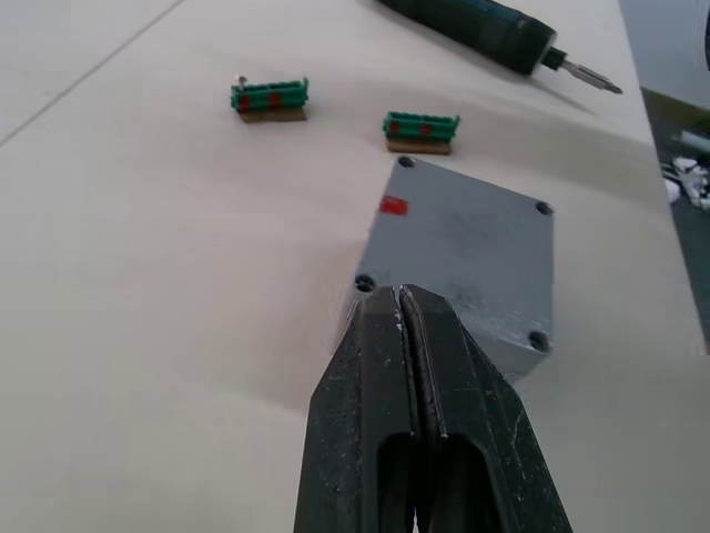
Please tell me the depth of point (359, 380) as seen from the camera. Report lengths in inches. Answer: approx. 2.5 in
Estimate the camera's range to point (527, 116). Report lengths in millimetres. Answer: approx. 302 mm
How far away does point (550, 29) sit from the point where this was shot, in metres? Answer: approx. 0.306 m
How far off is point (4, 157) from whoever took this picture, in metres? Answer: approx. 0.205 m
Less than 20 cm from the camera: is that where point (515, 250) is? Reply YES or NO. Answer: YES
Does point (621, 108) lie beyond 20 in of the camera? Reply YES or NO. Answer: NO
